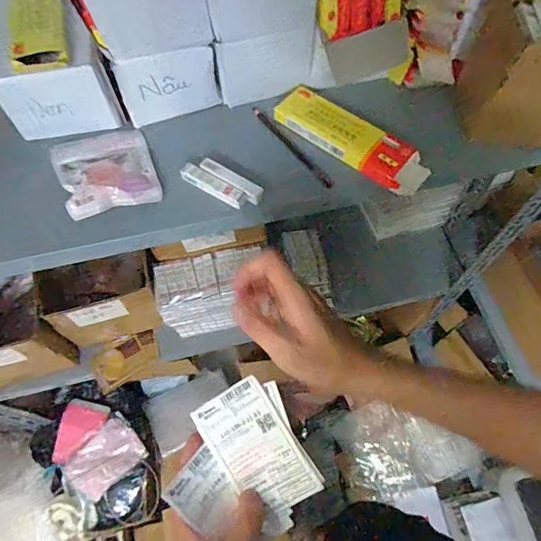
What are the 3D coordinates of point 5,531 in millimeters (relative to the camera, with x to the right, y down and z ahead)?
(-794, 782, 1309)

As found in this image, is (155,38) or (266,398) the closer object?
(266,398)

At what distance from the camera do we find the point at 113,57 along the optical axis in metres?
0.535

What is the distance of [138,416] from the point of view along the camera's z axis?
1.295m

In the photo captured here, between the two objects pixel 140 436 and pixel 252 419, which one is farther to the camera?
pixel 140 436

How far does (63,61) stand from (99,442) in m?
1.049

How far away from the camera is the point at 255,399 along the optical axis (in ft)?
1.340

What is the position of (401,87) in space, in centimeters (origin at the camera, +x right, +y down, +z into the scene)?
(20.8, -29.1, 68.4)

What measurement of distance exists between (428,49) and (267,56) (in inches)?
9.62

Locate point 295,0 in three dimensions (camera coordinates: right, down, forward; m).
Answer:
(0.032, -0.344, 0.548)

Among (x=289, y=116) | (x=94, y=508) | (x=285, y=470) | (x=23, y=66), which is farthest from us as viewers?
(x=94, y=508)

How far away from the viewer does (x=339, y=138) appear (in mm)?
596

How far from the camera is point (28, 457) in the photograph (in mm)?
1201

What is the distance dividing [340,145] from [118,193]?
0.303 m

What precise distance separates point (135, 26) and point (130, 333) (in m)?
0.692

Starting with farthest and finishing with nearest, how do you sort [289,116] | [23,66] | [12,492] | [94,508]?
[12,492] → [94,508] → [289,116] → [23,66]

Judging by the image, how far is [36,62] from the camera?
1.716 feet

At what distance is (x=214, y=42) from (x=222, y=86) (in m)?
0.068

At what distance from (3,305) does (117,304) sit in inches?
10.42

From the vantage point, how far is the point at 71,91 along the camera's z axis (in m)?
0.565

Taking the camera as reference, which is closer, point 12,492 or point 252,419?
point 252,419

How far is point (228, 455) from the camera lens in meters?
0.414

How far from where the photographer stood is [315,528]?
1.371 ft
